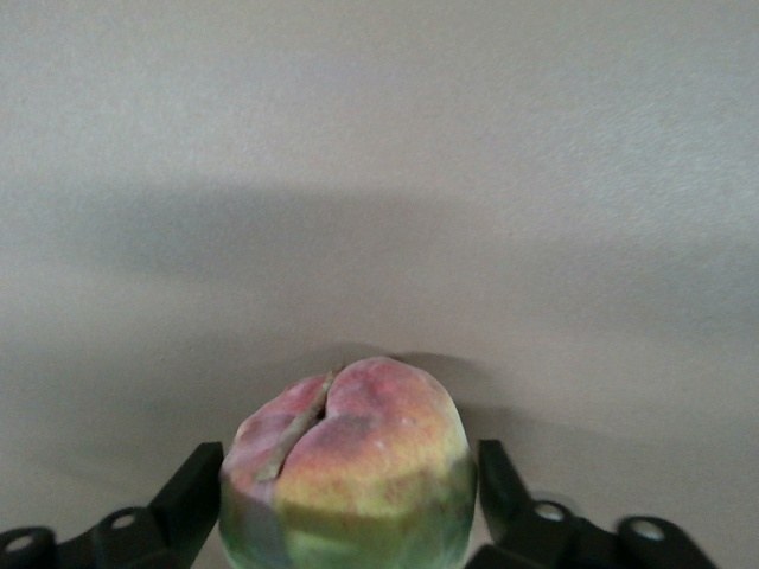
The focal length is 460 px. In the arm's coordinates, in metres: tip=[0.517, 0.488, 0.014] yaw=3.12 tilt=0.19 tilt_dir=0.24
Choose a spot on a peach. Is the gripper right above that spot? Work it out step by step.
Peach: at (351, 468)
Where the gripper would land: (352, 453)
Error right in the picture ≈ 0.011 m
Error up in the picture ≈ 0.020 m (as if seen from straight overhead; perspective puts the point's pixel below the landing spot)
Picture right, in the arm's axes = (cos(yaw), sin(yaw)) = (cos(3.12), sin(3.12)) = (-1.000, 0.022)
Picture up, in the arm's axes = (-sin(yaw), cos(yaw)) = (-0.022, -1.000)
Move = error right · picture right + error up · picture up = 0.011 · (-1.000, 0.022) + 0.020 · (-0.022, -1.000) = (-0.011, -0.020) m
Target = tip + move = (0.517, 0.488) + (-0.011, -0.020) = (0.506, 0.468) m
Distance to move = √((-0.011)² + (-0.020)²) = 0.023 m
Lined up (within 0.02 m)? 0.023 ≥ 0.02, so no
